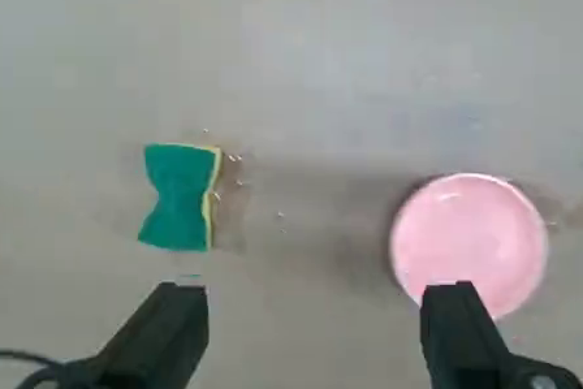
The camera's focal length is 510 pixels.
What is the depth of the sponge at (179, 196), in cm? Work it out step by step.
Real size ≈ 10.6 cm
Opposite edges: (176, 250), (183, 145)
Size in the image = √((183 - 176)² + (250 - 145)²) = 105 px
Distance = focal length · real size / size in the image = 510 · 10.6 / 105 = 51.5 cm
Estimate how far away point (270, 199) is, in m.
0.503
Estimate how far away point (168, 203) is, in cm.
49.7
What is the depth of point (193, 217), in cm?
49.0
